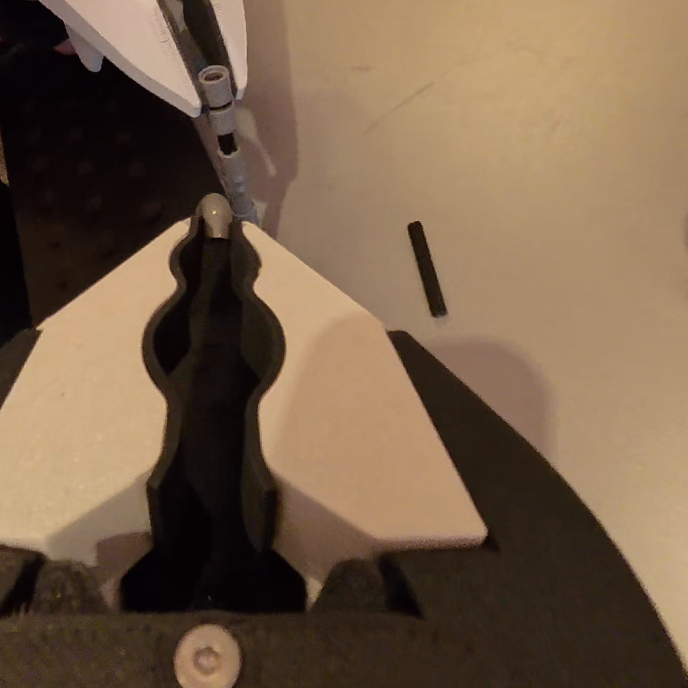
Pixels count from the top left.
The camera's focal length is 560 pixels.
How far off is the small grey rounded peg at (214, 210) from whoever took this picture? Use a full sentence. The distance from the camera to the small grey rounded peg at (214, 210) is 13.6 centimeters.
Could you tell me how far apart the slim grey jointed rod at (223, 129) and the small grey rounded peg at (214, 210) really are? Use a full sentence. distance from the slim grey jointed rod at (223, 129) to the small grey rounded peg at (214, 210) is roughly 2.1 centimeters
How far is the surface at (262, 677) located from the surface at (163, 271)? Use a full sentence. The segment joining the surface at (262, 677) and the surface at (163, 271) has a length of 7.2 centimeters.
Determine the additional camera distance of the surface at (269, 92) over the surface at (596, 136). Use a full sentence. Taking the surface at (596, 136) as the reference, the surface at (269, 92) is farther away by 4.6 centimeters.
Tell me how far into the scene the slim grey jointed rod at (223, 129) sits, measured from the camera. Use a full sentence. The depth at the slim grey jointed rod at (223, 129) is 13.5 centimeters.
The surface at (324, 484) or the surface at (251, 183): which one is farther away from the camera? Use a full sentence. Comparing the surface at (251, 183) and the surface at (324, 484), the more distant object is the surface at (251, 183).
